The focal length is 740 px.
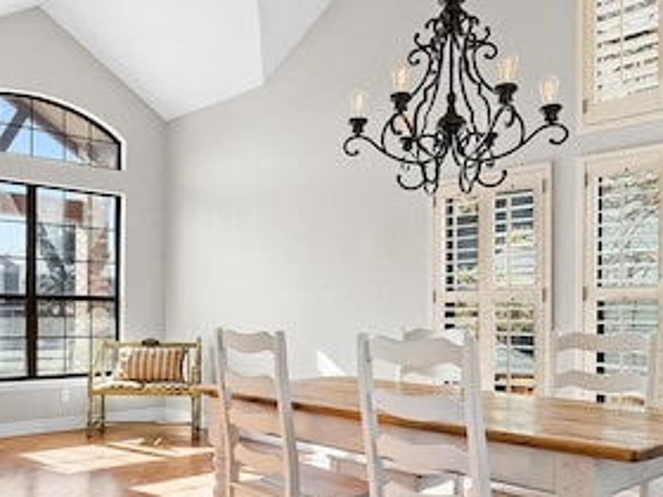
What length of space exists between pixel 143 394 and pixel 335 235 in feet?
6.69

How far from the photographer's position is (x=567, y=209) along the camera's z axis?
14.2 ft

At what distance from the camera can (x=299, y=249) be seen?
5724mm

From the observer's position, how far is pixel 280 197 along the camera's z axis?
19.4 ft

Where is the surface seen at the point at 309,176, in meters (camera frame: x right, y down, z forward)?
(-0.20, -0.53, 5.69)

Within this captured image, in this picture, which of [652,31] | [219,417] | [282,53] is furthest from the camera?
[282,53]

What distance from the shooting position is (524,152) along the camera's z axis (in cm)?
455

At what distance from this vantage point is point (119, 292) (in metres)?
6.74

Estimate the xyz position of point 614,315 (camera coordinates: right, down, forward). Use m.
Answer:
(1.46, 0.37, 4.09)

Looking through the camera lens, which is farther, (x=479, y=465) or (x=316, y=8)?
(x=316, y=8)

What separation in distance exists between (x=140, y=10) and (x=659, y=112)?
156 inches

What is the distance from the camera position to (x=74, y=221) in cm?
653

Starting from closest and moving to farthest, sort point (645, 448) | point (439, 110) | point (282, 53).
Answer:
point (645, 448), point (439, 110), point (282, 53)

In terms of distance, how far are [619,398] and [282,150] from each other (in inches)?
122

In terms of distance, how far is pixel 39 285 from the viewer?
6.27 metres

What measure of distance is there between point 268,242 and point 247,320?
2.26 feet

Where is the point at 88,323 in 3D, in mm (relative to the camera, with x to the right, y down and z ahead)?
(-2250, 690, 6584)

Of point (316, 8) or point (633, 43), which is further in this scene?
point (316, 8)

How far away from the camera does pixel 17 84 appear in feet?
20.1

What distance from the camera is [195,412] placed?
5.98 meters

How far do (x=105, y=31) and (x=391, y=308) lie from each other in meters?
3.54

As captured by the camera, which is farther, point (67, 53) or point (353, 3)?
point (67, 53)

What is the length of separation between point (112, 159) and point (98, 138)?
23 centimetres
